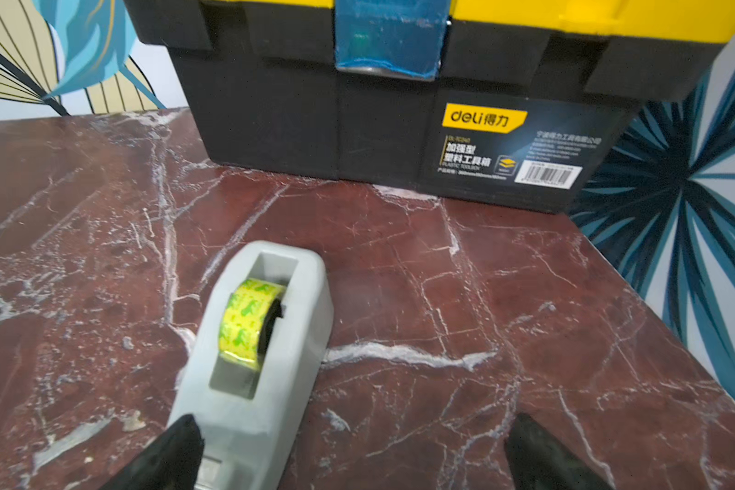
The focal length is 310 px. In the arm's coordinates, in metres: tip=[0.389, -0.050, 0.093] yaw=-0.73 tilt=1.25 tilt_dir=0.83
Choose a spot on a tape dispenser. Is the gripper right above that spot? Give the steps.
Tape dispenser: pixel (253, 363)
Going straight down, the gripper lands at: (350, 485)
Gap right in the picture ≈ -0.043 m
Gap up in the picture ≈ 0.034 m
Picture right, in the arm's axes = (cos(yaw), sin(yaw)) = (cos(-0.73), sin(-0.73)) = (0.745, -0.667)
Picture up, in the arm's axes = (-sin(yaw), cos(yaw)) = (0.667, 0.745)
Move = gap right · picture right + gap up · picture up = -0.043 · (0.745, -0.667) + 0.034 · (0.667, 0.745) = (-0.009, 0.054) m
Goal = tip + move = (0.389, -0.050) + (-0.009, 0.054) = (0.380, 0.004) m
Distance to move = √((-0.009)² + 0.054²) = 0.055 m
Lined up (within 0.02 m)? 0.055 ≥ 0.02, so no
